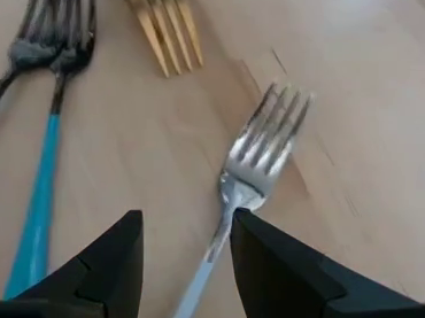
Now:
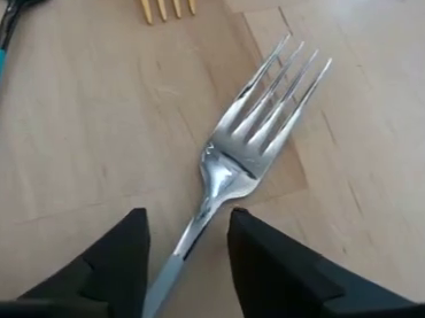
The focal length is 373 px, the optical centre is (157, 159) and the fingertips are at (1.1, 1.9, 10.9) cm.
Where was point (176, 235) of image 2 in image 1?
[205, 247]
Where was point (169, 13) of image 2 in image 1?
[182, 67]
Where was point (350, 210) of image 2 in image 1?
[347, 214]
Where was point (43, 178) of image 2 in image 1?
[98, 213]
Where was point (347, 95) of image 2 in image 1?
[334, 119]
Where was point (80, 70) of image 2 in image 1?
[117, 122]
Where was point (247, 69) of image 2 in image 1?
[249, 106]
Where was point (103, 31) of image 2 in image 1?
[131, 87]
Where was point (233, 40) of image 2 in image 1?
[235, 84]
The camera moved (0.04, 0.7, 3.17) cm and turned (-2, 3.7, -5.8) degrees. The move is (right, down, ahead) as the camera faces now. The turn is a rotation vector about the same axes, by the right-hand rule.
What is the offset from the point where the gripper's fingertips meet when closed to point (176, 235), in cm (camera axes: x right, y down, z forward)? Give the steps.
Match in image 1: (205, 247)
Lens distortion: small
Corrected for the turn = (205, 247) rotated by (2, -3.7, 5.8) degrees = (172, 236)
Disparity in x = 172 − 176 = -4 px, too small to triangulate
Estimated depth ≈ 11.0 cm
Right of the camera = (x − centre x) × depth / focal length = (176 − 157) × 11.0 / 373 = 0.6 cm
Down from the camera = (y − centre y) × depth / focal length = (235 − 159) × 11.0 / 373 = 2.2 cm
Offset = (right, down, depth) − fingertips = (0.6, 2.2, 11.0) − (1.1, 1.9, 10.9) = (-0.5, 0.3, 0.1) cm
Would closing now pinch that exact spot? yes
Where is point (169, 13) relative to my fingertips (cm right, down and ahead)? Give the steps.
Match in image 1: (182, 67)
Lens distortion: small
Corrected for the turn = (182, 67) rotated by (2, -3.7, 5.8) degrees = (168, 55)
Disparity in y = 55 − 13 = 42 px
Pixels from centre = 55 − 159 = -104 px
Depth = (focal length × move down − pixels from centre × move ahead) / disparity = (373 × 0.7 − (-104) × 3.17) / 42 = (261.1 − (-329.68)) / 42 = 590.78 / 42 = 14.1 cm
Right of the camera = (x − centre x) × depth / focal length = (169 − 157) × 14.1 / 373 = 0.5 cm
Down from the camera = (y − centre y) × depth / focal length = (13 − 159) × 14.1 / 373 = -5.5 cm
Offset = (right, down, depth) − fingertips = (0.5, -5.5, 14.1) − (1.1, 1.9, 10.9) = (-0.6, -7.4, 3.2) cm
Would closing now pinch that exact spot? no
